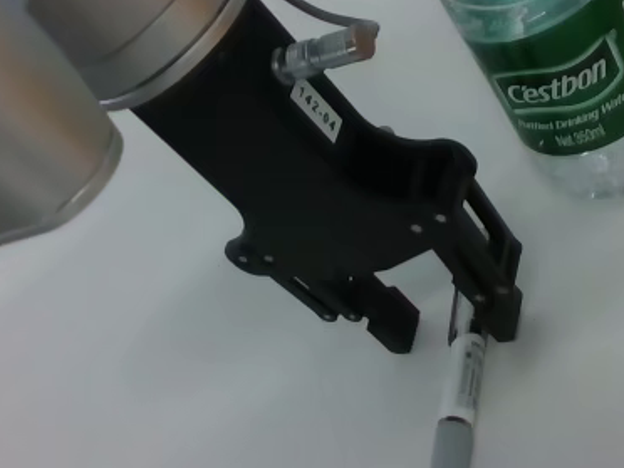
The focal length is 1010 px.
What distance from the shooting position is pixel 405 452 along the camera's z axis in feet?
1.121

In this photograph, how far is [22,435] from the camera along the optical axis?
1.552 ft

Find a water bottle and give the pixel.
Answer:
[554,5]

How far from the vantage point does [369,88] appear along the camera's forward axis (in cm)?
51.3

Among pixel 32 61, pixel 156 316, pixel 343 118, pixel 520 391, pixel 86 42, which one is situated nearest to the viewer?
pixel 32 61

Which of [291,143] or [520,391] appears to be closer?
[291,143]

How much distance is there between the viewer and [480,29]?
32.3cm

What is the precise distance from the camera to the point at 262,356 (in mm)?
417

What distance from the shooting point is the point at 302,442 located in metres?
0.371

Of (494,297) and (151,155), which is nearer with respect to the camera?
(494,297)

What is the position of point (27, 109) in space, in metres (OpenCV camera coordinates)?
(-0.051, -0.023, 0.190)

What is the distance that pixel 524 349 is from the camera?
1.124ft

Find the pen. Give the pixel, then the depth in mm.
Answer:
[448,463], 319 mm

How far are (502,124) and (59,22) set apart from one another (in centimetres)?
24.0

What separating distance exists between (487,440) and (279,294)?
0.140 m

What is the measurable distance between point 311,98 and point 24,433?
266 mm

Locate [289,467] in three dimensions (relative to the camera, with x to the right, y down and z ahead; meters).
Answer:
(-0.008, 0.084, 0.367)

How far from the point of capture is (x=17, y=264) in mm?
587

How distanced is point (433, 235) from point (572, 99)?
7.5 centimetres
